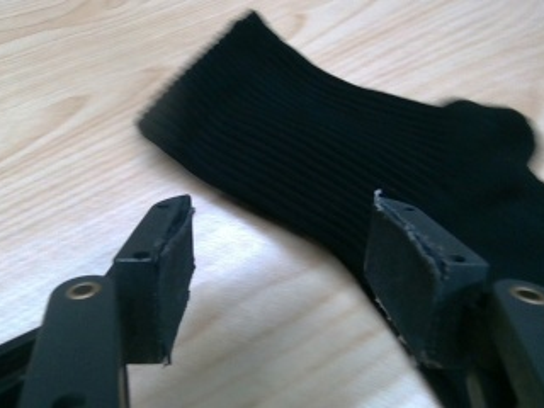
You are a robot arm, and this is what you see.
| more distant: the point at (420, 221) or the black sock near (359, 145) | black sock near (359, 145) |
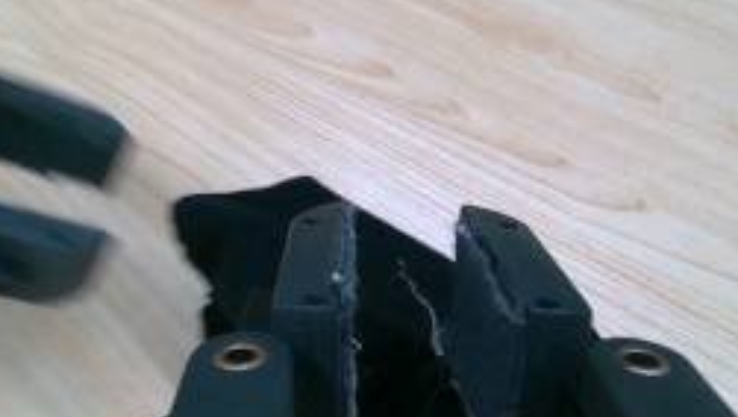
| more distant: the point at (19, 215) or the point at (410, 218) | point at (410, 218) |
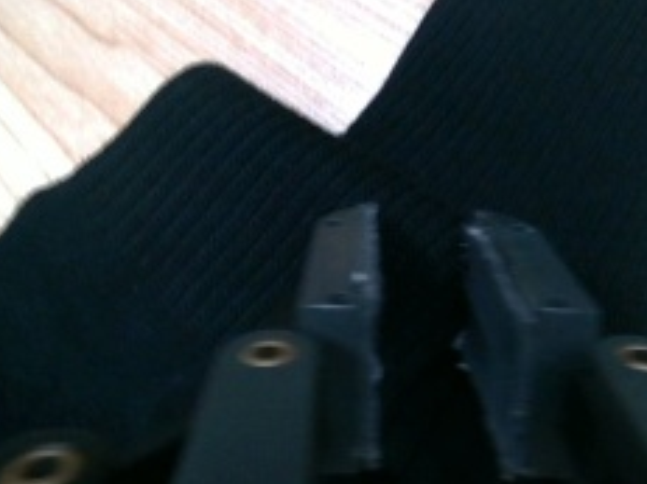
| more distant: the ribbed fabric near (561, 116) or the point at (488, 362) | ribbed fabric near (561, 116) |
